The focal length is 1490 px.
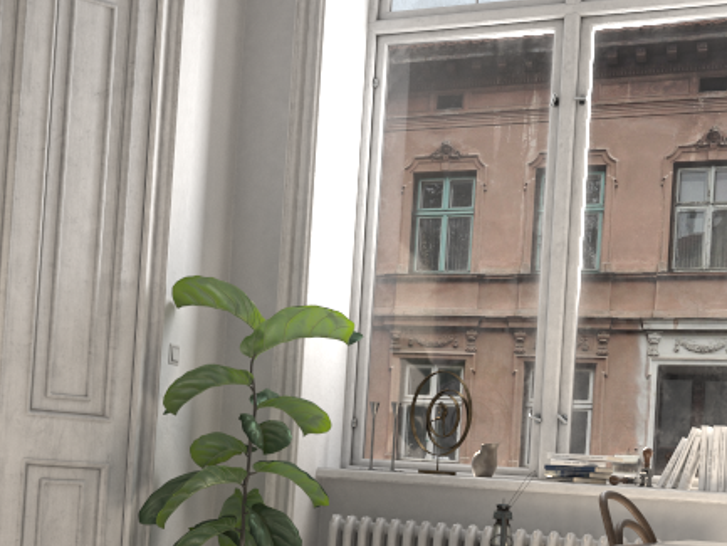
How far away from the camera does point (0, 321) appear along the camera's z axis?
514 cm

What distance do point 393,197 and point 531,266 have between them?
0.69m

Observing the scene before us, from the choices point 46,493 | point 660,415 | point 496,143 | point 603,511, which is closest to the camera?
point 603,511

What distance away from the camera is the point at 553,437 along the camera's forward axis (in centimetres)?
612

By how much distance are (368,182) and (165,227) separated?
1233 mm

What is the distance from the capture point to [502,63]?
21.3 feet

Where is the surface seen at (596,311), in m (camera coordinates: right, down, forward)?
(0.93, 0.16, 6.19)

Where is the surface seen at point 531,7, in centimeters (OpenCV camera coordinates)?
(68, -108, 644)

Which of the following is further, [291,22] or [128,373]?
[291,22]

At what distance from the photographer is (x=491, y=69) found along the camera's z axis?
6506 millimetres

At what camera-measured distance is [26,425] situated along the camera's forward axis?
5177 mm

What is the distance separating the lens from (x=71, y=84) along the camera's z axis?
5.42 metres

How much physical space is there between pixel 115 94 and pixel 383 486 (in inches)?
76.0

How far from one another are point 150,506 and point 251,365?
26.0 inches

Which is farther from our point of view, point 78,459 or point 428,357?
point 428,357

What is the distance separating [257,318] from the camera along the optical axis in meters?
5.66

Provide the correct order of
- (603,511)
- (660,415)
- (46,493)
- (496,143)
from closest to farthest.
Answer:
1. (603,511)
2. (46,493)
3. (660,415)
4. (496,143)

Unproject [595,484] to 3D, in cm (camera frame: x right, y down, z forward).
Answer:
(88, 81, 578)

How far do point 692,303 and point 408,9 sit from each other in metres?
1.78

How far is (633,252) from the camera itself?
617 cm

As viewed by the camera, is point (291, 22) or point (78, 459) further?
point (291, 22)

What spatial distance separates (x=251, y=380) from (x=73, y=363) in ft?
2.25

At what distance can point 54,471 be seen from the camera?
528cm
